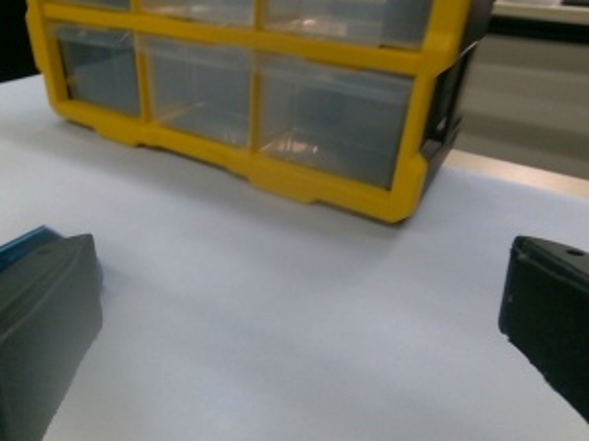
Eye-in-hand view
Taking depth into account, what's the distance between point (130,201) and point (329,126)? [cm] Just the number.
16.1
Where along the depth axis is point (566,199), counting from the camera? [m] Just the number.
0.378
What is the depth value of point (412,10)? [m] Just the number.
0.257
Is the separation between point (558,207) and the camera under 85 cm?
yes
